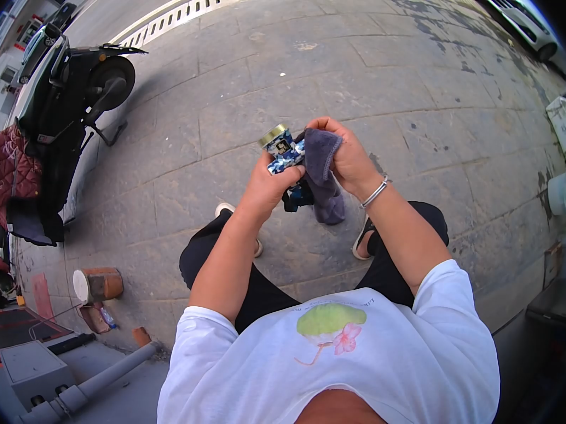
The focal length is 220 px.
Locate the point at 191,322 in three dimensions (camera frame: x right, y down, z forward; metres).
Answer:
(-0.138, 0.169, 0.280)

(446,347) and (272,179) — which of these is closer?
(446,347)

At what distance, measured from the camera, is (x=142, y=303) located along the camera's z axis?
0.867 m

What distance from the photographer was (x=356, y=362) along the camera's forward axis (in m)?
0.201

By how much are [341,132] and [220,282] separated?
0.924 feet

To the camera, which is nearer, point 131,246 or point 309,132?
point 309,132

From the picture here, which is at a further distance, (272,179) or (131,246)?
(131,246)

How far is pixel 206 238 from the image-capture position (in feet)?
1.417

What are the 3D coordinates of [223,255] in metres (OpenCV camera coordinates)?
(-0.086, 0.063, 0.303)

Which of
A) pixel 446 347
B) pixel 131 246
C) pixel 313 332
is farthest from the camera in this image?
pixel 131 246

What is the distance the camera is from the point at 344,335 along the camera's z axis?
252 mm

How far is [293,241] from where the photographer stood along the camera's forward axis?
0.818 m

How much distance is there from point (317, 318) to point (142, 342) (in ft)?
3.261

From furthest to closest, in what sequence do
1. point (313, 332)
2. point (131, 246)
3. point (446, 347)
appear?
point (131, 246), point (313, 332), point (446, 347)

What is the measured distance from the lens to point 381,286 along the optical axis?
1.290ft

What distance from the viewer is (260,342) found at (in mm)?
266

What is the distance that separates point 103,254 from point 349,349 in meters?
1.284

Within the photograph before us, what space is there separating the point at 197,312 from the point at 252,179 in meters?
0.226

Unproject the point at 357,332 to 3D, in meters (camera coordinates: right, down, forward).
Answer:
(0.097, 0.153, 0.237)

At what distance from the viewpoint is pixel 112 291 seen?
2.675 feet

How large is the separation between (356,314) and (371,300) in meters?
0.063

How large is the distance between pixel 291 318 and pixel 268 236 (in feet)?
1.717

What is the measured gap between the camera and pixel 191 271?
398 mm
